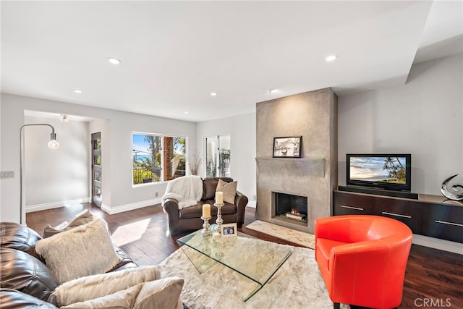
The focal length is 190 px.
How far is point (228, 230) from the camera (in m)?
2.445
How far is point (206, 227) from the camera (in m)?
2.453
